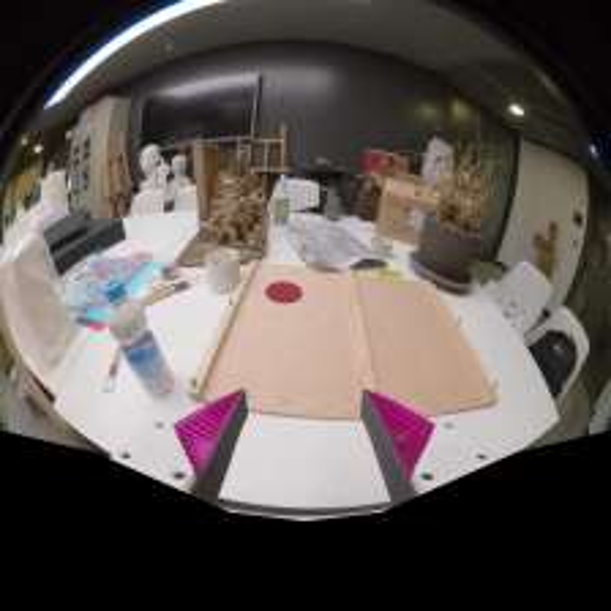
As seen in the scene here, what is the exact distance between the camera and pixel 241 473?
0.244 m

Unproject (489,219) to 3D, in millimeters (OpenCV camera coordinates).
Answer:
(2927, -1356, 2764)

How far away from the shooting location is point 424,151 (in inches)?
82.26

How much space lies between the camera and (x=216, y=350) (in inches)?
15.62

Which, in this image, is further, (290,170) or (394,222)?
(290,170)

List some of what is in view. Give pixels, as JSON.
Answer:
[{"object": "white table", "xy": [505, 369]}]

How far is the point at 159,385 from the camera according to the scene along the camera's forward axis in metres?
0.298

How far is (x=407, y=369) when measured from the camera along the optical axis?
0.412 meters

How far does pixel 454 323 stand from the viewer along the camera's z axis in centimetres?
51.5

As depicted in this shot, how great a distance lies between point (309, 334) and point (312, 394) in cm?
14.0

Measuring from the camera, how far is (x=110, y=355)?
0.352m

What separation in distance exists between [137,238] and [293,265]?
2.492 ft

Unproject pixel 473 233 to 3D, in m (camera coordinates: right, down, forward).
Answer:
(0.543, -0.232, 0.610)

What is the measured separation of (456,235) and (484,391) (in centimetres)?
46.2

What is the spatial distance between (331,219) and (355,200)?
1225mm

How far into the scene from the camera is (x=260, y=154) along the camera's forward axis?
2.135m

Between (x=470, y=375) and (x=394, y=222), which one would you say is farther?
(x=394, y=222)
